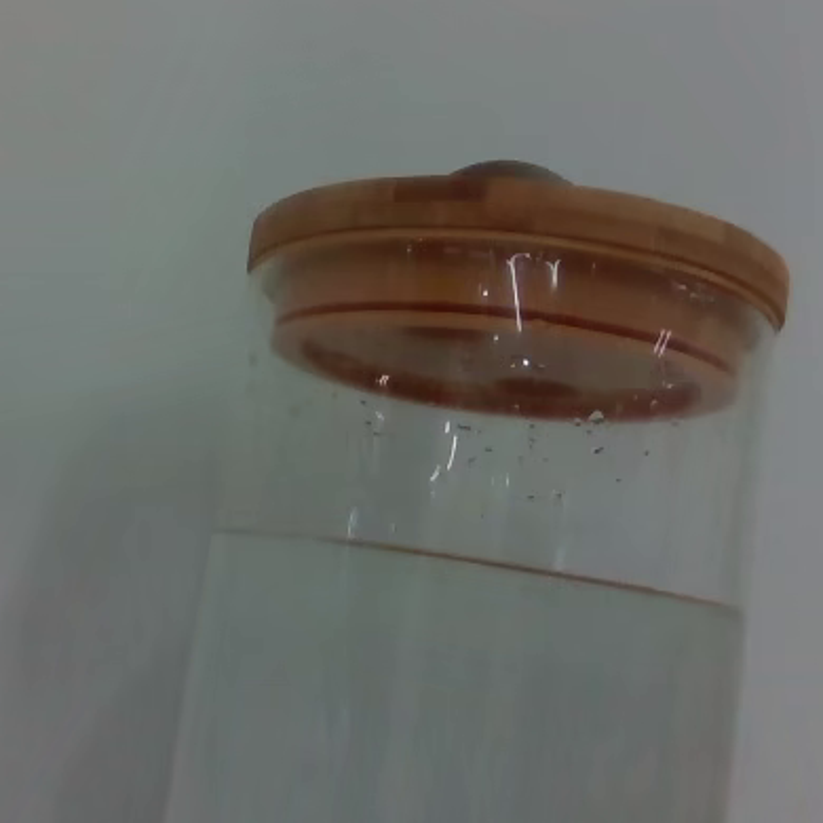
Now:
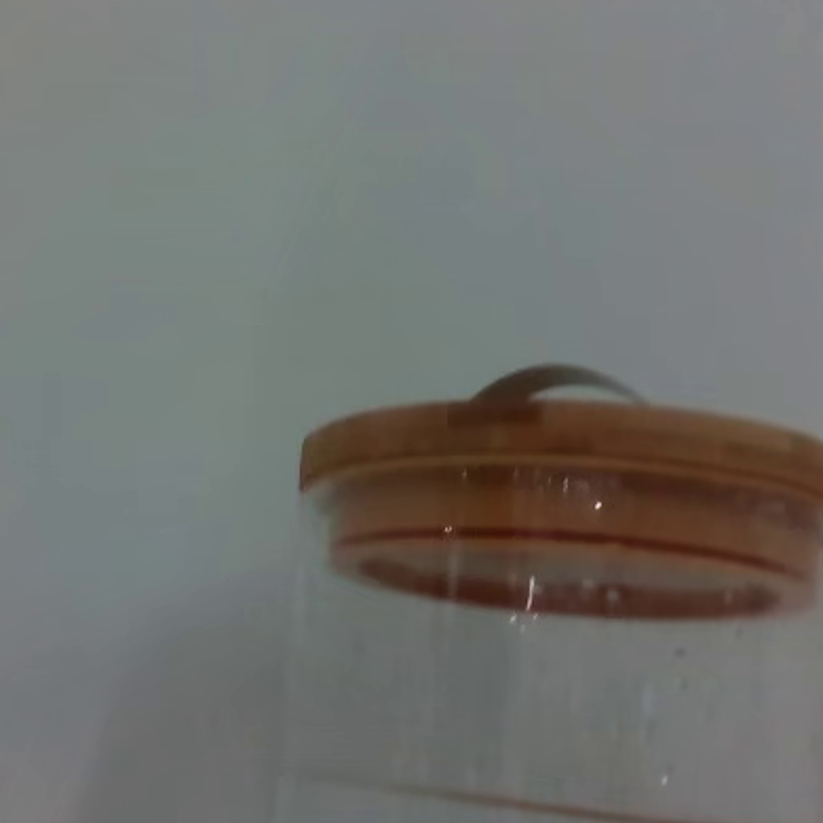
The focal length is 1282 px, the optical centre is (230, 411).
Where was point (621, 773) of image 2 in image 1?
[536, 542]
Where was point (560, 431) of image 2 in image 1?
[504, 209]
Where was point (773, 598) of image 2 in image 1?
[697, 391]
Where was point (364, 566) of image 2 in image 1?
[305, 345]
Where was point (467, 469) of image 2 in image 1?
[412, 244]
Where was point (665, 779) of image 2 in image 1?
[578, 552]
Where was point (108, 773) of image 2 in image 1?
[56, 536]
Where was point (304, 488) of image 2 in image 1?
[252, 267]
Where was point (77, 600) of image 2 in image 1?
[30, 371]
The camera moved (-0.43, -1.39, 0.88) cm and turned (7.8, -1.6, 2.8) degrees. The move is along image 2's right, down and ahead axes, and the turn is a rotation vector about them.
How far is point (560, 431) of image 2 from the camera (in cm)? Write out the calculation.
In image 1: (504, 209)
Lens distortion: small
With the camera's turn undone = (504, 209) rotated by (-7.8, 1.6, -2.8) degrees = (532, 371)
Shift in y = 371 - 431 = -60 px
Pixels from centre = 371 - 411 = -40 px
Depth = (focal length × move down - pixels from centre × move ahead) / shift = (1282 × (-1.39) - (-40) × 0.88) / (-60) = (-1781.98 - (-35.2)) / (-60) = -1746.78 / (-60) = 29.1 cm
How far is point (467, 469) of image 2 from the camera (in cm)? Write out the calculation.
In image 1: (412, 244)
Lens distortion: small
With the camera's turn undone = (412, 244) rotated by (-7.8, 1.6, -2.8) degrees = (443, 410)
Shift in y = 410 - 469 = -59 px
Pixels from centre = 410 - 411 = -1 px
Depth = (focal length × move down - pixels from centre × move ahead) / shift = (1282 × (-1.39) - (-1) × 0.88) / (-59) = (-1781.98 - (-0.88)) / (-59) = -1781.1 / (-59) = 30.2 cm
